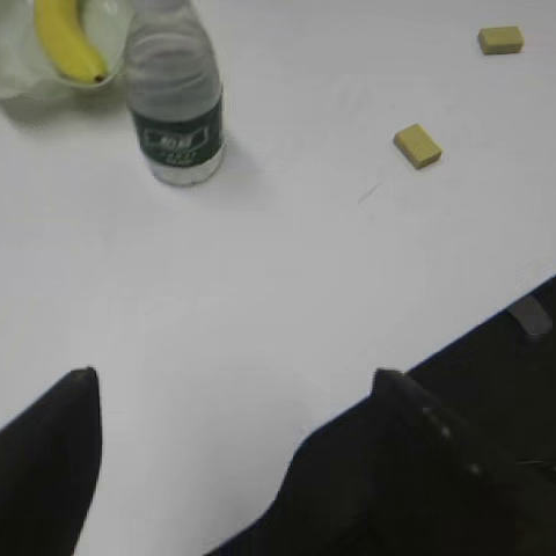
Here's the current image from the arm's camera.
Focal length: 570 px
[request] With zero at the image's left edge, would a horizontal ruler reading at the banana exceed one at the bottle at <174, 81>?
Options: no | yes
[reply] no
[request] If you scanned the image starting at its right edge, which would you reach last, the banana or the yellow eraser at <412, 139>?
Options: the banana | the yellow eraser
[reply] the banana
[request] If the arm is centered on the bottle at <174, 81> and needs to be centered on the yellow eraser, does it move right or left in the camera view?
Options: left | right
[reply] right
